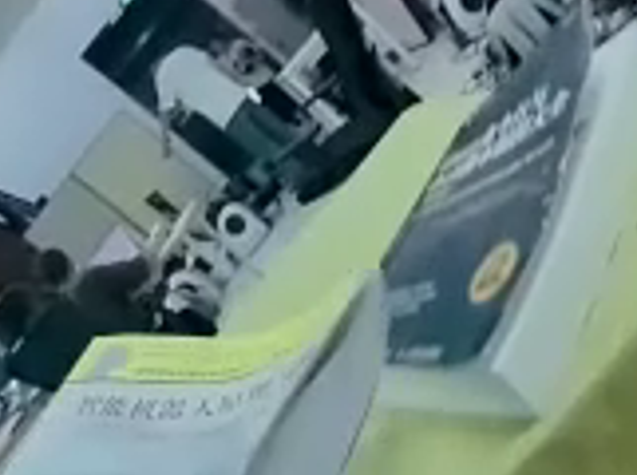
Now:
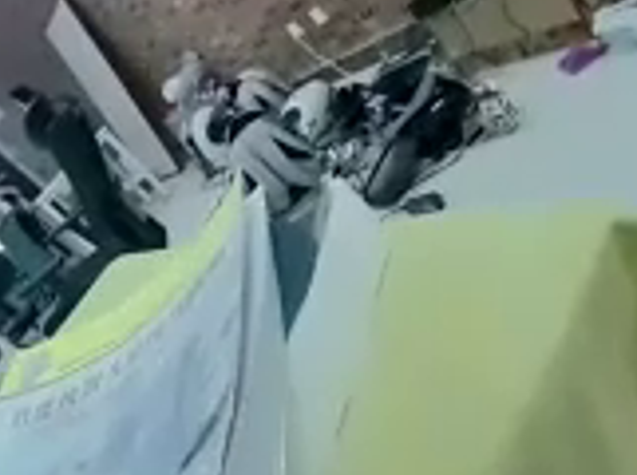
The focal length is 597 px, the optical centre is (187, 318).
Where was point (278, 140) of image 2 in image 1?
[540, 7]
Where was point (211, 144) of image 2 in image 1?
[465, 12]
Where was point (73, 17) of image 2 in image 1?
out of view
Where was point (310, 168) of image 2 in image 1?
[573, 38]
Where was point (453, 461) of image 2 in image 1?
out of view
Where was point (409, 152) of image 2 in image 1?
out of view
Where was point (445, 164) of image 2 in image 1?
out of view
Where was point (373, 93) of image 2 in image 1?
out of view
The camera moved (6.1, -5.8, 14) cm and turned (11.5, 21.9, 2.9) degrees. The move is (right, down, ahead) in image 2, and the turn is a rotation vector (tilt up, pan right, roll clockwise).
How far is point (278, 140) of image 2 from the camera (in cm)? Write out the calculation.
Same point in image 1: (540, 7)
Lens distortion: too large to triangulate
Depth by eye ≈ 236.2 cm
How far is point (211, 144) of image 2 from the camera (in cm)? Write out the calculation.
Same point in image 1: (465, 12)
Lens distortion: too large to triangulate
Depth by eye ≈ 375.3 cm
